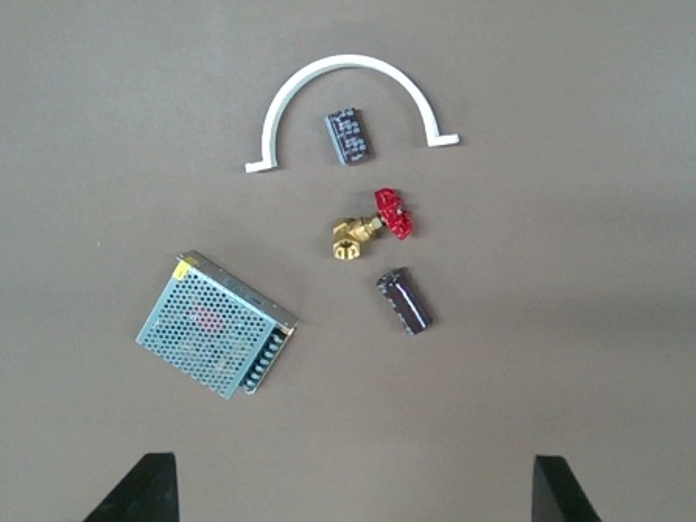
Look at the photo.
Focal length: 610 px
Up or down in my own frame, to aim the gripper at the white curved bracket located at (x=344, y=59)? Shift up.
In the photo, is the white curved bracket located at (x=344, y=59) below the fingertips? No.
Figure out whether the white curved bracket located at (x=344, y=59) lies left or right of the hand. My answer: left.
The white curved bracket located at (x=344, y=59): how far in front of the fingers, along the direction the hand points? Roughly 0.397 m.
